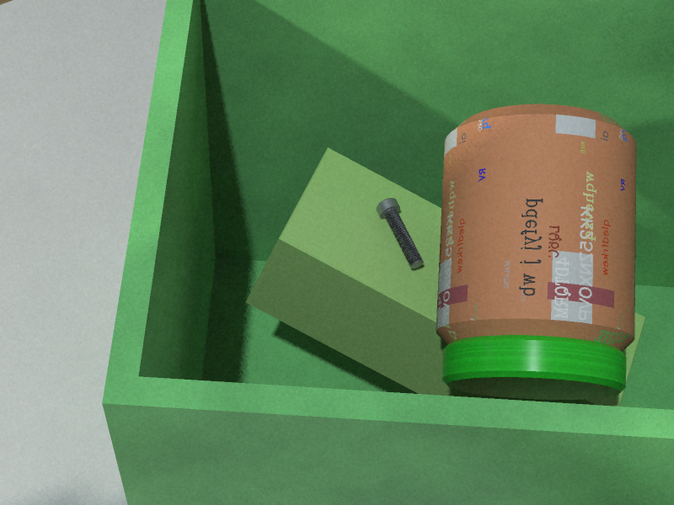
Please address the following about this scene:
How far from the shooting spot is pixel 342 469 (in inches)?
16.56

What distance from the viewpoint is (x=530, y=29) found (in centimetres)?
50.9

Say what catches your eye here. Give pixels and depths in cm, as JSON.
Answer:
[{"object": "jar", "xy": [537, 253], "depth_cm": 43.9}]

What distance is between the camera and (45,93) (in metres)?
0.728

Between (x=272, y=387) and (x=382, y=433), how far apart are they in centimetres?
3.8

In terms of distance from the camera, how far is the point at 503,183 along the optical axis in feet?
1.474

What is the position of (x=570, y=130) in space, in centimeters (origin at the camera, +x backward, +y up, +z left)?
(-44.9, 4.4, -8.5)

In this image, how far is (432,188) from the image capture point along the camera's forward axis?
0.607 meters

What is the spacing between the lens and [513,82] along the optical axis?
53.7 cm

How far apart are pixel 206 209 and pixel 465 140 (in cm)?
17.3

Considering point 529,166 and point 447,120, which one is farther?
point 447,120

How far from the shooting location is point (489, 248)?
17.57 inches

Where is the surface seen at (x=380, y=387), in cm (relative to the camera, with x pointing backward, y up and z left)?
(-63.3, -6.9, -2.2)

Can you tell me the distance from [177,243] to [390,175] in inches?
6.05

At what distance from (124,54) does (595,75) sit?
325mm

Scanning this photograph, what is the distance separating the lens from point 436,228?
1.723ft

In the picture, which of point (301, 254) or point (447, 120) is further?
point (447, 120)

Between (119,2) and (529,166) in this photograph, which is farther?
(119,2)
